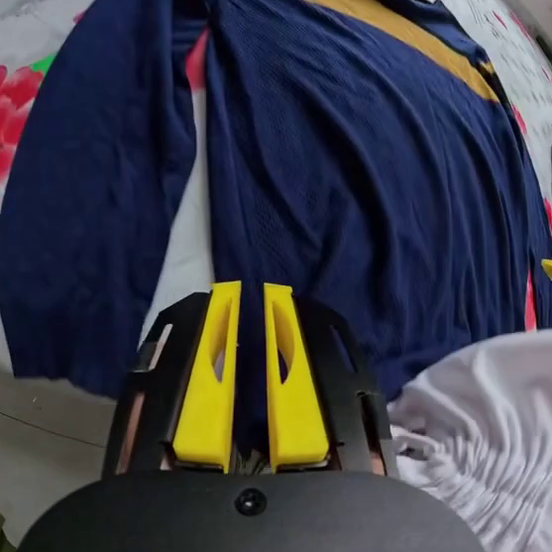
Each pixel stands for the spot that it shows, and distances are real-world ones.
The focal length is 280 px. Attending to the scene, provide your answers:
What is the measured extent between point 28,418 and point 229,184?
1.070 m

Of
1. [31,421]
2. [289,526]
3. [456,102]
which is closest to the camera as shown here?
[289,526]

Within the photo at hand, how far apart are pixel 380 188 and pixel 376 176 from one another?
0.010m

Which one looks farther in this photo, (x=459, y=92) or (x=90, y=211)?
(x=459, y=92)

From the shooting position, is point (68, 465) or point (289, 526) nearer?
point (289, 526)

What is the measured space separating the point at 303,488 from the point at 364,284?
0.564ft

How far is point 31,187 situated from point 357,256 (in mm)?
233

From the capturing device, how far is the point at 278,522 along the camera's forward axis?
0.134 ft

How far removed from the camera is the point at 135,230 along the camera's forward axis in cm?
15.4

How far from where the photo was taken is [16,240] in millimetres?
127

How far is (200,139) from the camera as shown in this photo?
0.171m

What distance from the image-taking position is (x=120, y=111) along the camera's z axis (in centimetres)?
15.2

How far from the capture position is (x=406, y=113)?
0.766ft

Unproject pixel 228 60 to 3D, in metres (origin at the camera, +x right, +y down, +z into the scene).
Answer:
(-0.033, -0.165, 0.175)

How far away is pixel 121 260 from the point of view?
0.150 metres

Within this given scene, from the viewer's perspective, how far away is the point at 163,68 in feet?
0.498

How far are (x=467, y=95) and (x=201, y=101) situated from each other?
362 mm

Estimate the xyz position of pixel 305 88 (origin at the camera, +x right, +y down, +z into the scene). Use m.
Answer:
(0.026, -0.148, 0.194)

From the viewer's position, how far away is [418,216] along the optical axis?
23.3cm

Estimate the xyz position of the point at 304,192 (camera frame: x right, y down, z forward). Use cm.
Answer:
(2.1, -5.9, 19.2)

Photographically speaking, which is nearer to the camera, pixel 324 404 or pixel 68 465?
pixel 324 404

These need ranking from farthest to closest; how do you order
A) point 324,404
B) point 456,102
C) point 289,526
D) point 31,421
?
point 31,421 > point 456,102 > point 324,404 > point 289,526
